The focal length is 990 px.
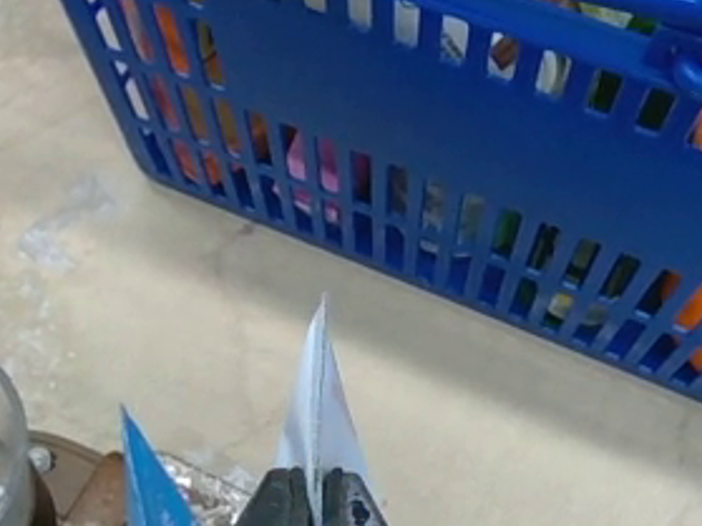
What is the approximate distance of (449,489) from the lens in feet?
1.353

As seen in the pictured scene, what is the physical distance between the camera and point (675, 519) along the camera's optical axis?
40.8cm

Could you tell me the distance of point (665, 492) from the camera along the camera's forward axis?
1.360ft

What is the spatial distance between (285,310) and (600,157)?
0.591ft

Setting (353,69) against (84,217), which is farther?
(84,217)

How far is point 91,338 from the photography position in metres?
0.448

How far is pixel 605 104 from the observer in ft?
1.045

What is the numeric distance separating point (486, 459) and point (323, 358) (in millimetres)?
306

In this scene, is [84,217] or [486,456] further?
[84,217]

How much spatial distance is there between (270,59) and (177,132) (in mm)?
91

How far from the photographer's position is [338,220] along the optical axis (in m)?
0.453

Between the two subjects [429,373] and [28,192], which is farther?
[28,192]

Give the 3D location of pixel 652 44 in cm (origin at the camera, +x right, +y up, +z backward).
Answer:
(7.9, 5.7, -27.0)

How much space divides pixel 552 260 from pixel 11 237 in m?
0.258

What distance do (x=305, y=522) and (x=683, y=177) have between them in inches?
9.35

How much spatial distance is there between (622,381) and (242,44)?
0.726 feet

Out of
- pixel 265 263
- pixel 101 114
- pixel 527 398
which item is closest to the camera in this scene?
pixel 527 398

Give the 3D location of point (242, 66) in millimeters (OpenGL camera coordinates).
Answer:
(-40, 72, -377)

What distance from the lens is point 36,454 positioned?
387 millimetres

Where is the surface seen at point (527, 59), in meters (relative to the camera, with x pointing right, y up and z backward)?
(0.053, 0.061, -0.309)

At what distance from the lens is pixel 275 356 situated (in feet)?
1.463

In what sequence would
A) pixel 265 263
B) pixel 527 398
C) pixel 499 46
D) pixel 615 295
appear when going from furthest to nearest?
pixel 265 263, pixel 527 398, pixel 615 295, pixel 499 46

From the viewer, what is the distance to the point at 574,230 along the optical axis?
0.368 metres
